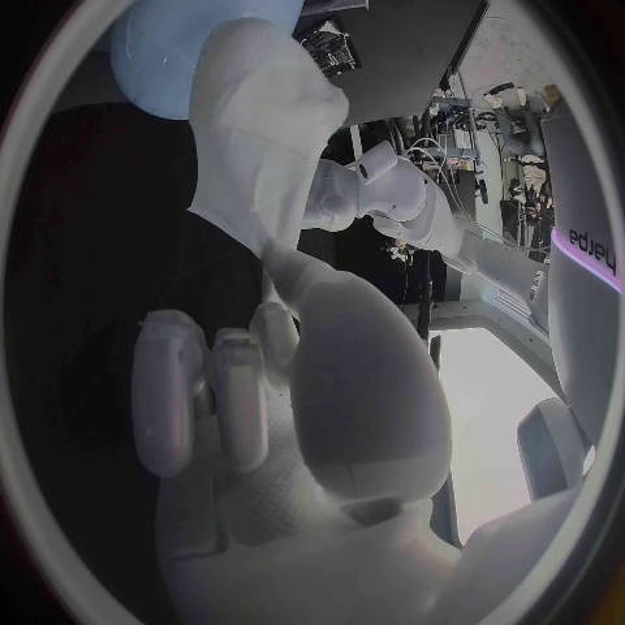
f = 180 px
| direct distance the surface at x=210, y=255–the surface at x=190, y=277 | 0.13 meters |
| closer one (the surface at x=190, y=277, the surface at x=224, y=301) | the surface at x=190, y=277 |
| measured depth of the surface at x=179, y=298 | 0.56 meters |
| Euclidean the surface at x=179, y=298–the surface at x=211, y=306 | 0.16 meters |
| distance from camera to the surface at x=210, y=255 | 0.69 meters |
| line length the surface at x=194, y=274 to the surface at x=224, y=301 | 0.18 meters |
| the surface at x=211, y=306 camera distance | 0.70 meters |
